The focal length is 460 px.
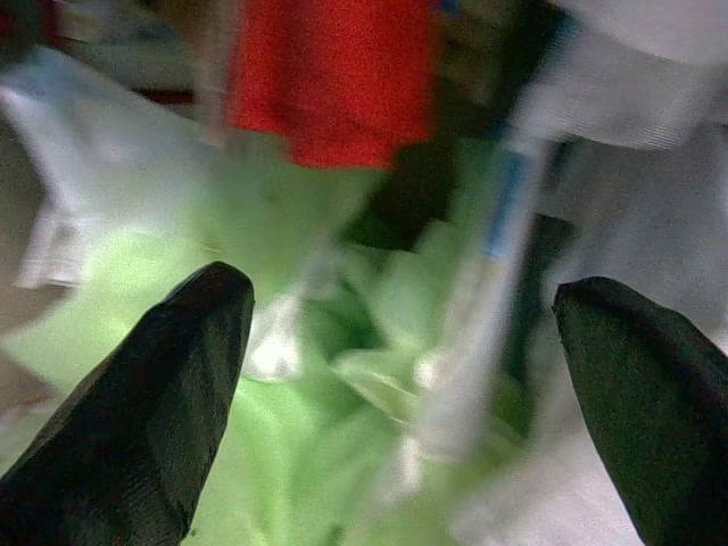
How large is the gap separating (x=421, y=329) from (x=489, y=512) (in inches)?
3.95

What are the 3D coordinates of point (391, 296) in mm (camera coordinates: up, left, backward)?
(-17, -17, -279)

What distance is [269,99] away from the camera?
5.24 inches

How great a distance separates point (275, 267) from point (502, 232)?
0.634 feet

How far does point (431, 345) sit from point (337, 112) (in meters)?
0.17

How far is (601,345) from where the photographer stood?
0.08m

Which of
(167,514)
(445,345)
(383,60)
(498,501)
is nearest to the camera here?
(167,514)

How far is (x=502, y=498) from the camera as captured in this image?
198 millimetres

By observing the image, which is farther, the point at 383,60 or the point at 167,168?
the point at 167,168

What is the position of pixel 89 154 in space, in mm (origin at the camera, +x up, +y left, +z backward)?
(58, 140, -234)

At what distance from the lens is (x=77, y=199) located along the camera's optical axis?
0.24 metres

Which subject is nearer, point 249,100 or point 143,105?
point 249,100

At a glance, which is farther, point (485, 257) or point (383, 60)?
point (485, 257)

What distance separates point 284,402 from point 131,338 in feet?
1.11

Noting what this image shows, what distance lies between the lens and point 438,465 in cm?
29.1

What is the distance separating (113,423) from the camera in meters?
0.05

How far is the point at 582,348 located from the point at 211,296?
0.234 feet

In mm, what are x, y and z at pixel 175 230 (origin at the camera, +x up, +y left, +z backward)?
(23, 116, -282)

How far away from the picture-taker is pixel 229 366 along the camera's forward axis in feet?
0.29

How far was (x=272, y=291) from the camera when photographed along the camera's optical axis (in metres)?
0.36

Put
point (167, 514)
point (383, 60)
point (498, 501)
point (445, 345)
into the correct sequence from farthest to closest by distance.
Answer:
point (445, 345), point (498, 501), point (383, 60), point (167, 514)

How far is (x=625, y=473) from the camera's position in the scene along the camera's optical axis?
0.254ft

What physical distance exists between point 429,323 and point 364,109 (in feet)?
0.56
